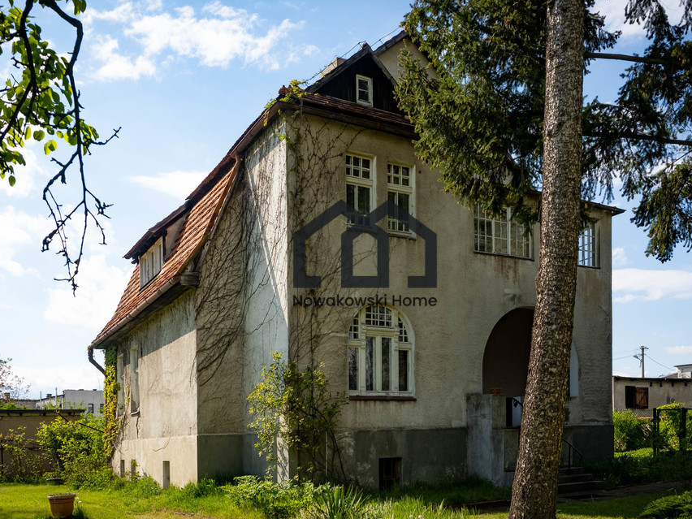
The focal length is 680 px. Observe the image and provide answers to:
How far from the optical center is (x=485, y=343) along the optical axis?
14830mm

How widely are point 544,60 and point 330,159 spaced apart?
171 inches

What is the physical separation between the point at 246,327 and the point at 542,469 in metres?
7.44

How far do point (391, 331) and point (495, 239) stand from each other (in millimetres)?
4035

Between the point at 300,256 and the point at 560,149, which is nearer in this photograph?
the point at 560,149

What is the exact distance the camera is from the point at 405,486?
13.0 metres

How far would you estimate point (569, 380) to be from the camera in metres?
17.1

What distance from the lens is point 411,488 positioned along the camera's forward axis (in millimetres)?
12870

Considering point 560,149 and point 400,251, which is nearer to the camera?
point 560,149

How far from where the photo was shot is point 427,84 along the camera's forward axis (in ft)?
42.1

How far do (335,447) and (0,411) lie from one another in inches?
600

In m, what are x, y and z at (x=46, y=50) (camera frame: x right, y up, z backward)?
(-2.68, 1.87, -6.18)

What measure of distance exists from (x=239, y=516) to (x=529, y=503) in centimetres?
487

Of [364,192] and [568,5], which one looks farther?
[364,192]

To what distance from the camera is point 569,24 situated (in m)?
9.19

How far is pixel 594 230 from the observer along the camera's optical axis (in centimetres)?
1839

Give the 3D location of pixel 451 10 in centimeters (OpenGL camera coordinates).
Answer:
(184, 436, -1189)

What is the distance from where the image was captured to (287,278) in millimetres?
12581

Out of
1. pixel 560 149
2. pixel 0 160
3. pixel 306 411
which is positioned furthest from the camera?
pixel 306 411

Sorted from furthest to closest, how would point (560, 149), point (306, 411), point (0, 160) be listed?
1. point (306, 411)
2. point (560, 149)
3. point (0, 160)

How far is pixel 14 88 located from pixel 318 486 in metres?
7.78

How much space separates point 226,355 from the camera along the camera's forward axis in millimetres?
13967

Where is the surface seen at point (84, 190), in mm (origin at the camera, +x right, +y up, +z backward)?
(-1853, 489, -4873)
